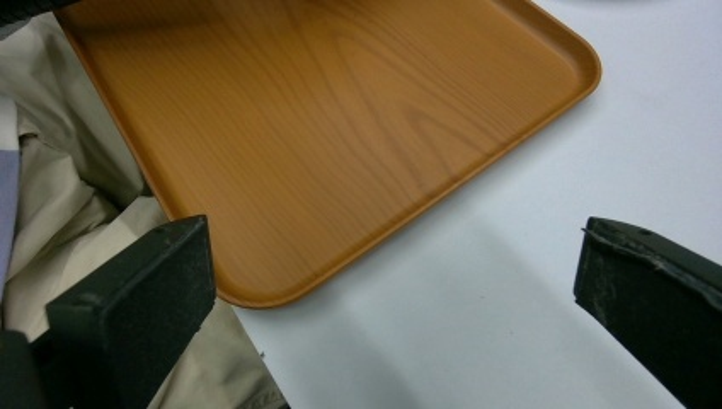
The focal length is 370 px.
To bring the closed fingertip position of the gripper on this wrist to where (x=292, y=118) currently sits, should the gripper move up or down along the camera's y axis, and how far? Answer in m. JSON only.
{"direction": "up", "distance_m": 0.057}

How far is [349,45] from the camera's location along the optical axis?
245 mm

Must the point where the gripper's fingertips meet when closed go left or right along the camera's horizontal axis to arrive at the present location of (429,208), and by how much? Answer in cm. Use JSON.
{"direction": "right", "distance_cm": 2.7}

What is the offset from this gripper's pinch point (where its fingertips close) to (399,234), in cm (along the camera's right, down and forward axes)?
(1.1, 0.9, 7.5)

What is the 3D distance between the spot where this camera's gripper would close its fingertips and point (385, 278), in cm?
7.1

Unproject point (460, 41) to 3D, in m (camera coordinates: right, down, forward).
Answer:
(0.068, -0.109, 0.248)

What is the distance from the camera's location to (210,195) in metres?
0.194

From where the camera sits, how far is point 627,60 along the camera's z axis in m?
0.247

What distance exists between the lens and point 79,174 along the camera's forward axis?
0.878 feet

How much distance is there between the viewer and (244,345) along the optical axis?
17.0cm

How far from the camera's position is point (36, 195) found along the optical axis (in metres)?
0.244

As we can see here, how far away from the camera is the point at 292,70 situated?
0.234 metres

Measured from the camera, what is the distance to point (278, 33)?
250 millimetres

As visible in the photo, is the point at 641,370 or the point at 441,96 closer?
the point at 641,370

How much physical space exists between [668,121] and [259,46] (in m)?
0.261

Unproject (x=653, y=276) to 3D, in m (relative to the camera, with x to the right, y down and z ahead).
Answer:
(0.056, 0.014, 0.070)

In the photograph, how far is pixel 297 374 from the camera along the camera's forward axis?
0.157m

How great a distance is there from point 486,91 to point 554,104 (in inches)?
1.64

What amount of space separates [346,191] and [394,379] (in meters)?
0.092

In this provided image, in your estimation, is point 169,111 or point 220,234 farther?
point 169,111

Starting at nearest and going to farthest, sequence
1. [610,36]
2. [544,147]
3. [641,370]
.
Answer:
[641,370], [544,147], [610,36]

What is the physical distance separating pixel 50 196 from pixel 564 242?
0.319 metres

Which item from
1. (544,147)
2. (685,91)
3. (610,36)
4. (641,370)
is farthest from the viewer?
(610,36)

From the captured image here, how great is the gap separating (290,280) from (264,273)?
0.50 inches

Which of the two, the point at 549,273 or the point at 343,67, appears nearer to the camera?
the point at 549,273

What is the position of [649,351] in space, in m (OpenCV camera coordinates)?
(0.057, 0.029, 0.073)

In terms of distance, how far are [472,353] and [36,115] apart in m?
0.323
